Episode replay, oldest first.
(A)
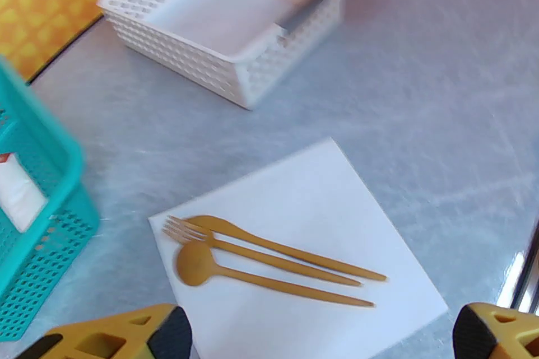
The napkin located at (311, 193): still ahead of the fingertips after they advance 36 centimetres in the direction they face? no
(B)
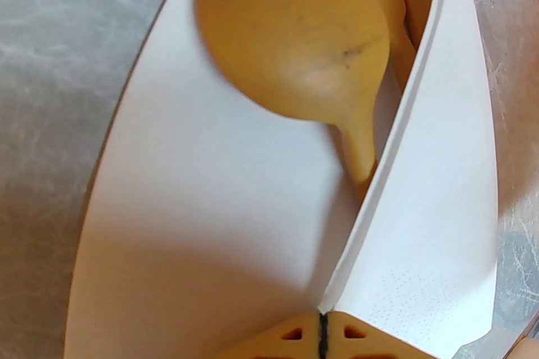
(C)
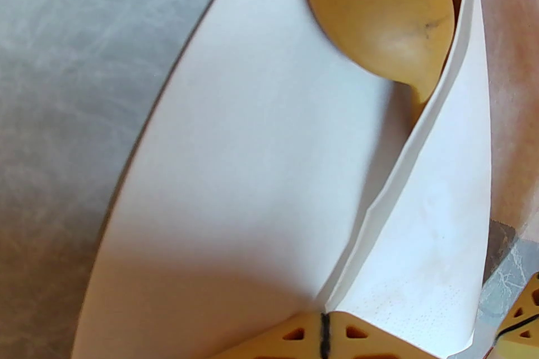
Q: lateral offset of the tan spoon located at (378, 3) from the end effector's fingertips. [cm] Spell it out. right: two centimetres
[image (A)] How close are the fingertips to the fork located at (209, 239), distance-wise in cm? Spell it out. twenty-five centimetres
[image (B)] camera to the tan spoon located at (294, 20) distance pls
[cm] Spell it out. seven centimetres
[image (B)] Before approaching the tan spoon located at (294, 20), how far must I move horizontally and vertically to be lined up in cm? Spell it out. right: zero centimetres / up: seven centimetres
